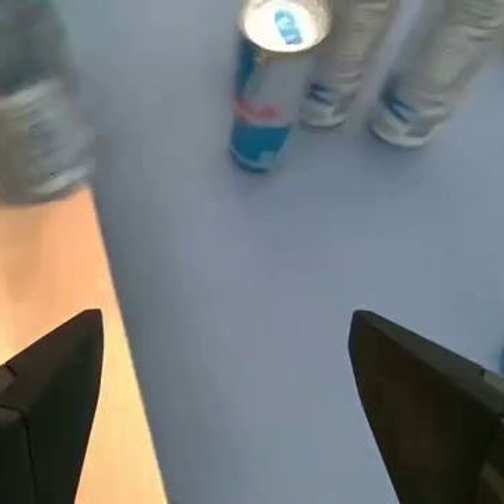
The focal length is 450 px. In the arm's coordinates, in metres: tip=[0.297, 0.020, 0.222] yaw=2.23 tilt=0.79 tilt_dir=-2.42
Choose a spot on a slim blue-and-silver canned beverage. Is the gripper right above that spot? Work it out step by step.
Slim blue-and-silver canned beverage: at (466, 28)
Spot straight below the gripper: (228, 414)
Error right in the picture ≈ 0.152 m
Error up in the picture ≈ 0.211 m
Picture right, in the arm's axes = (cos(yaw), sin(yaw)) = (cos(2.23), sin(2.23)) = (-0.612, 0.790)
Picture up, in the arm's axes = (-sin(yaw), cos(yaw)) = (-0.790, -0.612)
Move = error right × picture right + error up × picture up = 0.152 × (-0.612, 0.790) + 0.211 × (-0.790, -0.612) = (-0.260, -0.009) m
New position = tip + move = (0.297, 0.020) + (-0.260, -0.009) = (0.037, 0.011) m
Length of the move = √((-0.260)² + (-0.009)²) = 0.260 m
Lined up (within 0.02 m)? 0.260 ≥ 0.02, so no
